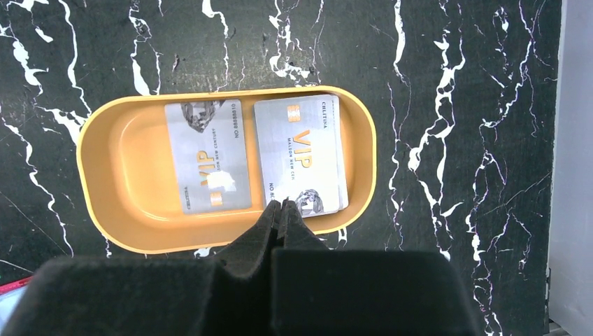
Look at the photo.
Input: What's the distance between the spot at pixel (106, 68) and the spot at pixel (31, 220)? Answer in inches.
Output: approx. 5.0 in
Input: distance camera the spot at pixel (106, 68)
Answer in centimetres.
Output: approx. 21.0 cm
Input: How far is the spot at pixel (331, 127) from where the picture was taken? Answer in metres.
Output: approx. 0.215 m
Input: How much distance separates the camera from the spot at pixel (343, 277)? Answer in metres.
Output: approx. 0.032 m
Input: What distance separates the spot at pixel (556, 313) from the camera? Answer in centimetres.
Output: approx. 33.6 cm
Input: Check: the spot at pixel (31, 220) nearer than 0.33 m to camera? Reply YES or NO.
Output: YES
